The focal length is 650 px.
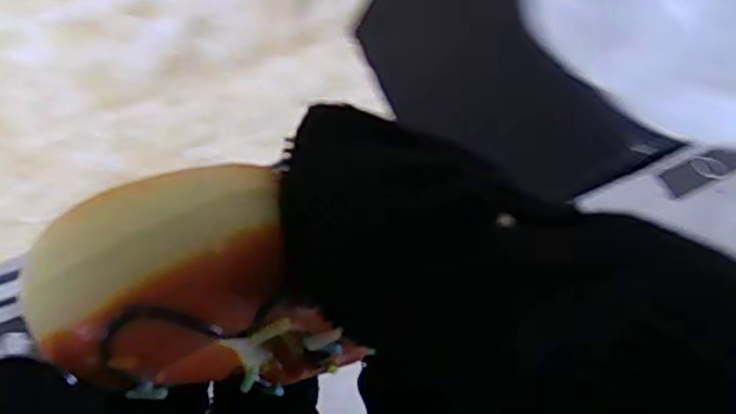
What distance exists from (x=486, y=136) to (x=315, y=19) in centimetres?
12.0

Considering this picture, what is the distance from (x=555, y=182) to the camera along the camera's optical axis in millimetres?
282

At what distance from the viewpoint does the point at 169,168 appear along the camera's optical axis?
0.468 meters

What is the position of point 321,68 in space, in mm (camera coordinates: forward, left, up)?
(428, 32, 89)

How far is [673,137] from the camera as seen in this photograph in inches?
9.33

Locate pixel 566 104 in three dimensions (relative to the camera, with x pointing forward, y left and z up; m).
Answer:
(0.263, -0.076, 0.039)

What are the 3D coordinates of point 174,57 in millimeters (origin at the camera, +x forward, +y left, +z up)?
(329, 99, 75)

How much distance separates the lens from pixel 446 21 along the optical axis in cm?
31.3

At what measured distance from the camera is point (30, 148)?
1.130 feet

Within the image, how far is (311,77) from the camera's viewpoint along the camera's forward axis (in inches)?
17.10

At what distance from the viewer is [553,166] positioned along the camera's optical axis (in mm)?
280

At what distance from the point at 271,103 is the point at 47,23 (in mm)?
197

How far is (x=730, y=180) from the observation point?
2.398ft

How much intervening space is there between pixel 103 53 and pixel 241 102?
0.421 feet

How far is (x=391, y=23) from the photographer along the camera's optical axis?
1.163ft
